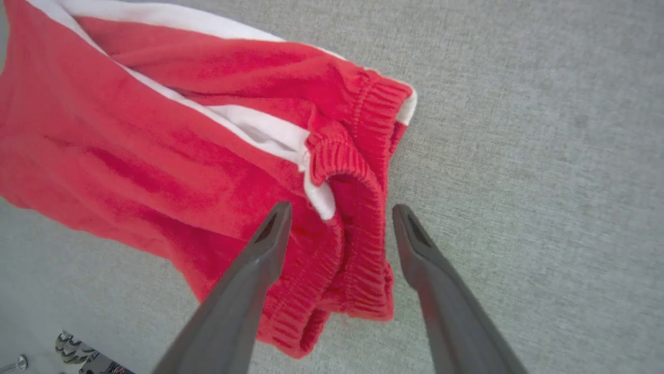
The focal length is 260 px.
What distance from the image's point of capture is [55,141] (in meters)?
0.153

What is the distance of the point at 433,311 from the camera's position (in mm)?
70

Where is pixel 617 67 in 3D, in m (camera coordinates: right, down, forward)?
(0.129, -0.053, 0.109)

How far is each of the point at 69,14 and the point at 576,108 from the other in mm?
291

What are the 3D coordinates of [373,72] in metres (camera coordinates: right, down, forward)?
(0.017, -0.045, 0.103)

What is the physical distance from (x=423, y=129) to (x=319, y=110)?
0.167 feet

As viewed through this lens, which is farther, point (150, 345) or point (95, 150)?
point (150, 345)

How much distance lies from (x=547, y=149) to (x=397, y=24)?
9.3 centimetres

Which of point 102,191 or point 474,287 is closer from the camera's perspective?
point 474,287

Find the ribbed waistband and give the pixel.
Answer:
(358, 208)

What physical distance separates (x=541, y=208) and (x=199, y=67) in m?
0.178

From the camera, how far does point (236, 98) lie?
129 mm

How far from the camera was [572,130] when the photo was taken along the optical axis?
11.1cm

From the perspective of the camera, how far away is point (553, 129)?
0.370 ft

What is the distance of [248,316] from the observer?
0.067 m

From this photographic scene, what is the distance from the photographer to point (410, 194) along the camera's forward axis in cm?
12.4

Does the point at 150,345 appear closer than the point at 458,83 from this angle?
No

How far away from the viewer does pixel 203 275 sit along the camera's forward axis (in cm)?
13.2
